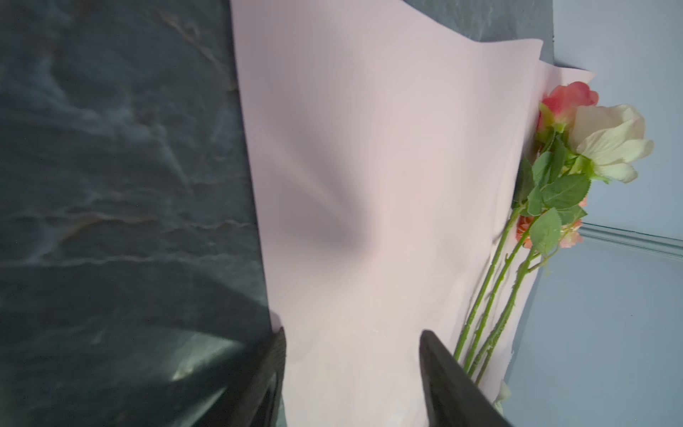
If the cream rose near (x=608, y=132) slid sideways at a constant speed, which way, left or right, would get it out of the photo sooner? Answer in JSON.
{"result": "right"}

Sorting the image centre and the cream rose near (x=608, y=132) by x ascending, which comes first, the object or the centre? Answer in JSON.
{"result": "the centre"}

